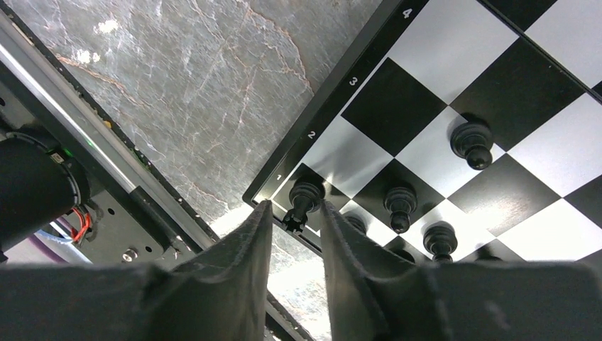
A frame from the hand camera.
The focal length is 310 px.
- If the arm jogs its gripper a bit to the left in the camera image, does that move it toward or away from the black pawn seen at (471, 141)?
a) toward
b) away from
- b)
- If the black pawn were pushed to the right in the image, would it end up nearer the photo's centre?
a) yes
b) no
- b)
